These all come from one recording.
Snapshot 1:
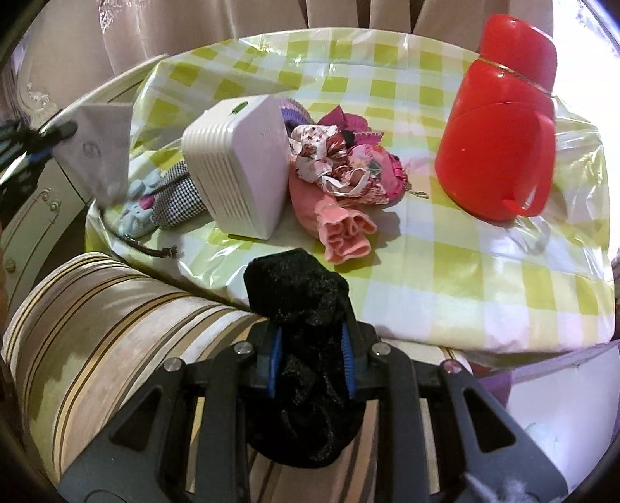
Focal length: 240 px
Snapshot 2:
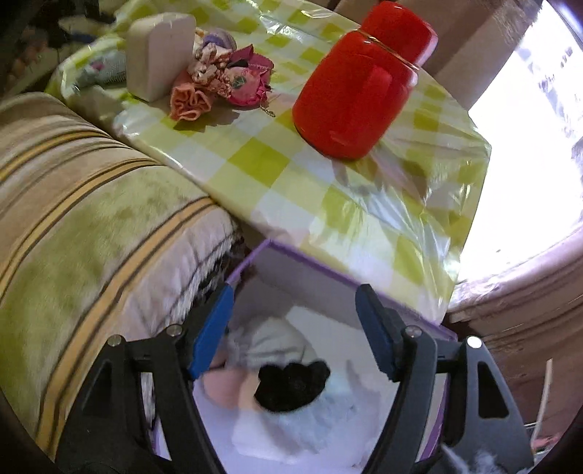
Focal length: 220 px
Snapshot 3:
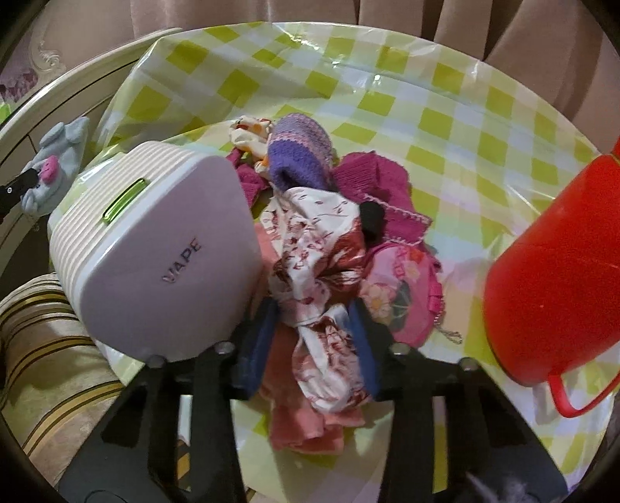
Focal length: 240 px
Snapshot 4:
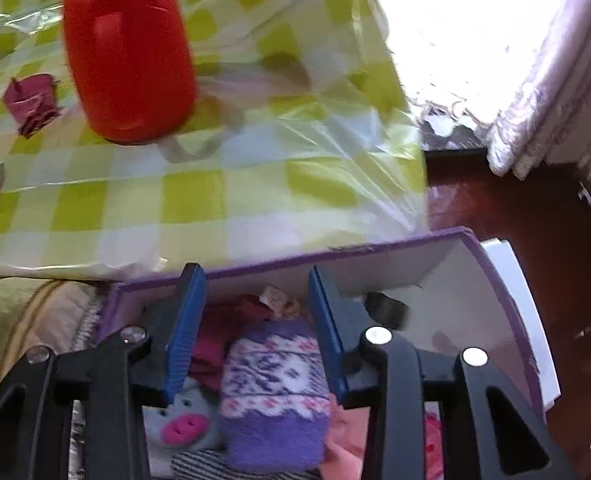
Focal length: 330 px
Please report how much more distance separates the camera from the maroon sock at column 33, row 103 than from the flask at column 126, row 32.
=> ~9.0 centimetres.
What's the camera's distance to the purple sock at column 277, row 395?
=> ~21.6 centimetres.
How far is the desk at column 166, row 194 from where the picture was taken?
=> ~27.7 centimetres.
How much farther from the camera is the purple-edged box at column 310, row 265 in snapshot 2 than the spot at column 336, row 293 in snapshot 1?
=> 10.6 centimetres.
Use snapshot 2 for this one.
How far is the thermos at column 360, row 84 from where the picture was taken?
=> ~20.2 centimetres.
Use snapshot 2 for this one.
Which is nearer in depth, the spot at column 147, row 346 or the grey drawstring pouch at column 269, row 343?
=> The spot at column 147, row 346.
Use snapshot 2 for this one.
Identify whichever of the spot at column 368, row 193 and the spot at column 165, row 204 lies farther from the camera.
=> The spot at column 368, row 193.
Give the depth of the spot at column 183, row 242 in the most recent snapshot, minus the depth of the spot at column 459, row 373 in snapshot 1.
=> 19.5 centimetres.
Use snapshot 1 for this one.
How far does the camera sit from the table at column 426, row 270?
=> ~19.3 centimetres.
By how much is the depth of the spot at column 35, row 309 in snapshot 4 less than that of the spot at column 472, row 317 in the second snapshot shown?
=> 66.2 centimetres.
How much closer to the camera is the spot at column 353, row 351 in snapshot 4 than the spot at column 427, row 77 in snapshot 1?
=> 33.0 centimetres.
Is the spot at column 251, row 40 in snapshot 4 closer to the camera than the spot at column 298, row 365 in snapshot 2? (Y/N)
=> N.
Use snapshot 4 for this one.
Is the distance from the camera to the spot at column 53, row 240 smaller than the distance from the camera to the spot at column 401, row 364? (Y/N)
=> N.
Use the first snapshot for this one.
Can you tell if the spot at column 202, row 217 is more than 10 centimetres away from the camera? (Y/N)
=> Y.
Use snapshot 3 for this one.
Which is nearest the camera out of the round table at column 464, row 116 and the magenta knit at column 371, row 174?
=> The magenta knit.
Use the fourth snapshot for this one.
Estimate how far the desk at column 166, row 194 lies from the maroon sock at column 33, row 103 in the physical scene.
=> ~24.4 centimetres.
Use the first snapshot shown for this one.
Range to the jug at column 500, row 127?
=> ~14.9 centimetres.
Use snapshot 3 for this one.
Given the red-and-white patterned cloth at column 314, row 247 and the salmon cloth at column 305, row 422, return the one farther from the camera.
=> The red-and-white patterned cloth.
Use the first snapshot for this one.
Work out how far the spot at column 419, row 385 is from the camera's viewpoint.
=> ~6.4 centimetres.
